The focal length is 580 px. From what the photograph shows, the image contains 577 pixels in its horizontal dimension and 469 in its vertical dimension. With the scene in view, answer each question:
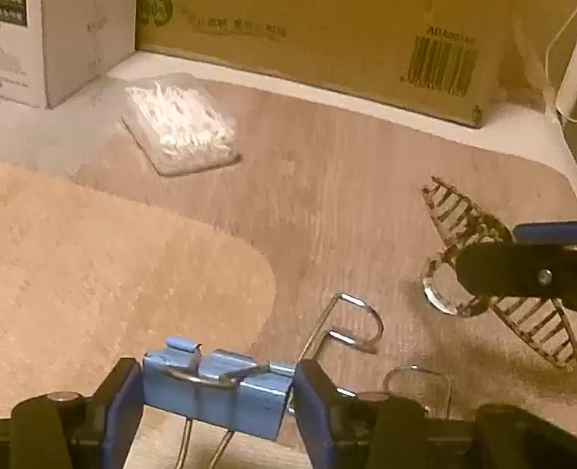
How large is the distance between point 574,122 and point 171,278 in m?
0.943

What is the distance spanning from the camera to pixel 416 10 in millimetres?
434

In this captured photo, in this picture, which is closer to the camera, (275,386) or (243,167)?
(275,386)

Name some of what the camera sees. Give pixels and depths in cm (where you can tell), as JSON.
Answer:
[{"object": "blue binder clip", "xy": [213, 387], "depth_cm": 14.4}, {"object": "wire hook", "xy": [350, 321]}]

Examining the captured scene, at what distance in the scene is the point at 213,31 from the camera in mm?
479

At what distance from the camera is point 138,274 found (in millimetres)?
289

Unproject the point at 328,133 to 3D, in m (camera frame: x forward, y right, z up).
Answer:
(0.435, 0.031, 0.076)

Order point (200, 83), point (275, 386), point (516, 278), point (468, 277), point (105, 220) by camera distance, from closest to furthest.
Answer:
1. point (275, 386)
2. point (516, 278)
3. point (468, 277)
4. point (105, 220)
5. point (200, 83)

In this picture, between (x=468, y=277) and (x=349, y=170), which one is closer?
(x=468, y=277)

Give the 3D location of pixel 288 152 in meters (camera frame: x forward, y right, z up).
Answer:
(0.405, 0.000, 0.058)

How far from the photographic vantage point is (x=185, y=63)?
491 mm

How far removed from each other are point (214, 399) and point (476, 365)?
18.3cm

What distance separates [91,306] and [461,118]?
35.6 centimetres

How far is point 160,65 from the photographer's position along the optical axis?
483 mm

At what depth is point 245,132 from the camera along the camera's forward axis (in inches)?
16.36

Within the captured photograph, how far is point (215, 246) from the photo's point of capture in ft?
1.037

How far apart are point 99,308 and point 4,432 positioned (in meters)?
0.181

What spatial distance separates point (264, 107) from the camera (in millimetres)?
448
